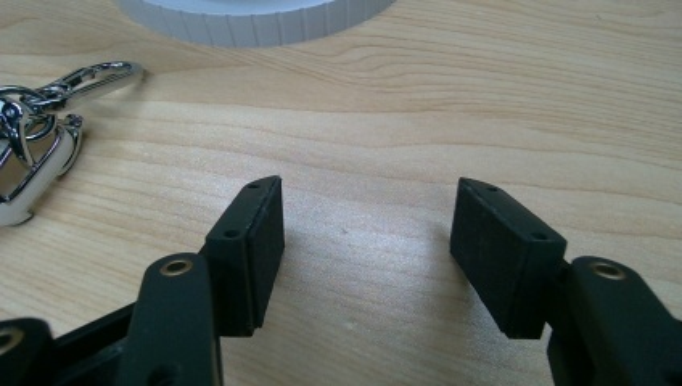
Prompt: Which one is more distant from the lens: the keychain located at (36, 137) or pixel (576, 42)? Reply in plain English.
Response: Of the keychain located at (36, 137) and pixel (576, 42), the more distant from the viewpoint is pixel (576, 42).

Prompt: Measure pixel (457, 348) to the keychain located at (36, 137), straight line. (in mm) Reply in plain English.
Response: Measured point to point, pixel (457, 348) and the keychain located at (36, 137) are 141mm apart.

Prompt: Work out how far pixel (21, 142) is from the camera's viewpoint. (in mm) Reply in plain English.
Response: The picture puts pixel (21, 142) at a depth of 105mm.

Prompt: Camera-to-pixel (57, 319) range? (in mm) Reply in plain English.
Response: The distance between the lens and pixel (57, 319) is 97mm.

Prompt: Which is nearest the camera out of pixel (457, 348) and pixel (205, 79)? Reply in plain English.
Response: Of pixel (457, 348) and pixel (205, 79), the camera is closer to pixel (457, 348).

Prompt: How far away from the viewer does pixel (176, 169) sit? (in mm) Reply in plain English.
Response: Looking through the camera, pixel (176, 169) is about 121mm away.

